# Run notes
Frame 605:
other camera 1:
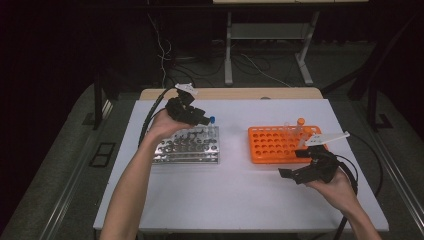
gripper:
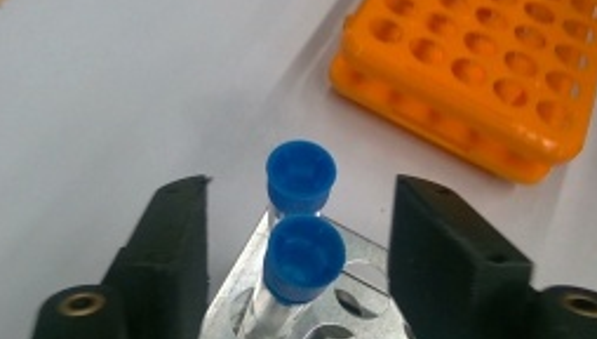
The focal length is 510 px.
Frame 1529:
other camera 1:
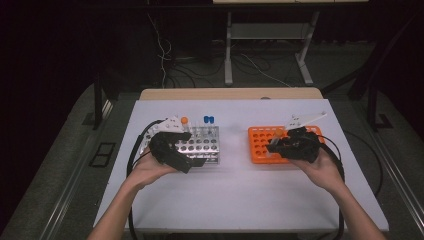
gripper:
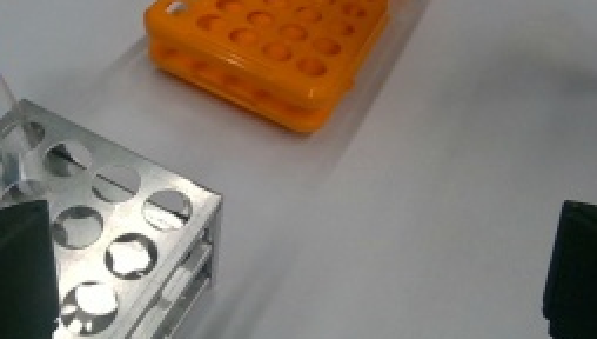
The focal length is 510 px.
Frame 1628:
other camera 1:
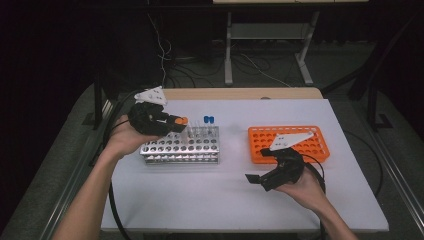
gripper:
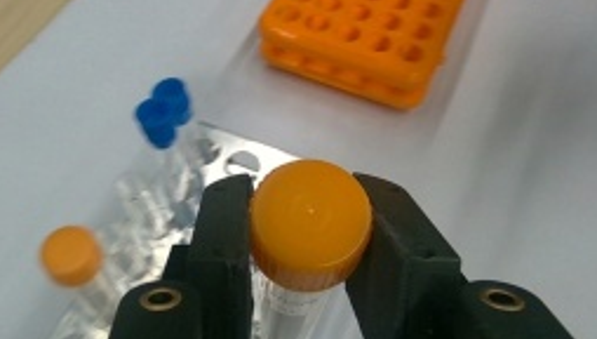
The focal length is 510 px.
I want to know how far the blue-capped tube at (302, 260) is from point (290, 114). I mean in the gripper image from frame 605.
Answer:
Point (290, 114) lies at a distance from the blue-capped tube at (302, 260) of about 18.3 cm.
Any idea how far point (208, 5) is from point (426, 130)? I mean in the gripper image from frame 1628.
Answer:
From point (208, 5) to point (426, 130) it is 21.1 cm.
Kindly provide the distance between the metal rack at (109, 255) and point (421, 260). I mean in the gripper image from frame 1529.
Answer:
distance from the metal rack at (109, 255) to point (421, 260) is roughly 17.7 cm
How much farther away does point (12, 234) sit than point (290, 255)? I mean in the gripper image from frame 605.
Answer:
Taking point (290, 255) as the reference, point (12, 234) is farther away by 11.2 cm.
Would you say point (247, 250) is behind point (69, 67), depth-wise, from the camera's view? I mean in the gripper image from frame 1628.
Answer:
Nope
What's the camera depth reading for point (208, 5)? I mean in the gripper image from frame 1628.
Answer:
Relative to the camera, point (208, 5) sits at a depth of 43.4 cm.
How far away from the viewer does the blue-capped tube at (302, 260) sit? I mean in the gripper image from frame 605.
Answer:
From where the picture was taken, the blue-capped tube at (302, 260) is about 10.6 cm away.
